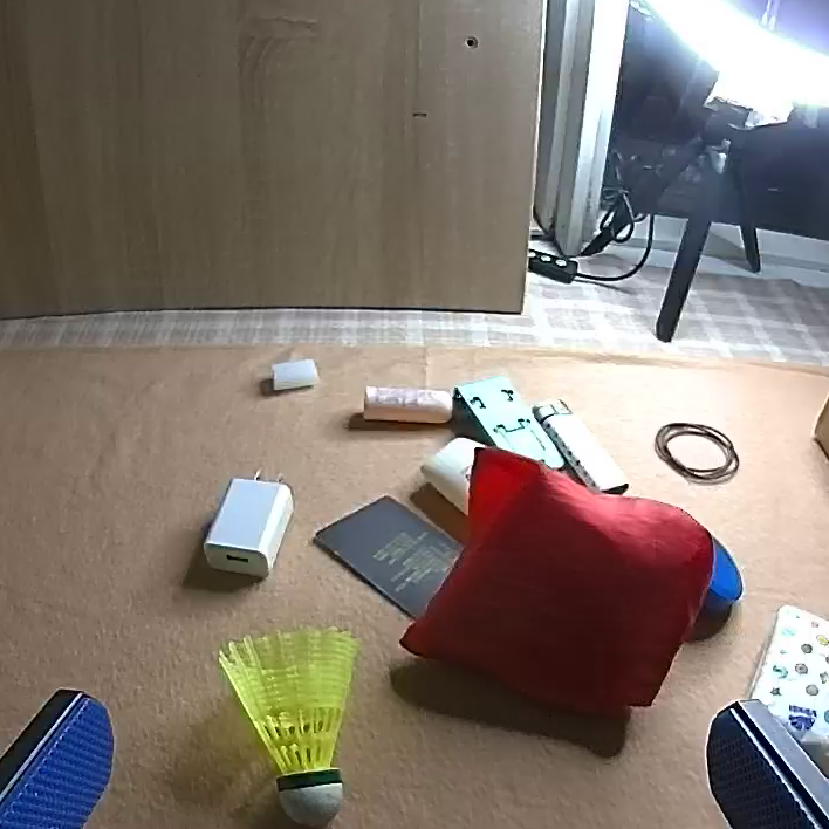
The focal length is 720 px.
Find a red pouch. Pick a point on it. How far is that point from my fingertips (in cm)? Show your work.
Where the fingertips would meet: at (410, 675), depth ≈ 13.1 cm
Red pouch: at (573, 594), depth ≈ 30.3 cm
Ahead = object depth - fingertip depth = 30.3 - 13.1 = 17.2 cm
Right of the fingertips ≈ 6.9 cm
Down from the fingertips ≈ 1.1 cm
Straight-line distance = √(ahead² + right² + down²) = √(17.2² + 6.9² + 1.1²) = 18.6 cm
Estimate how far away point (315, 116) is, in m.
0.457
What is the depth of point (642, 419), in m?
0.458
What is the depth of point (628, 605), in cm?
29.9
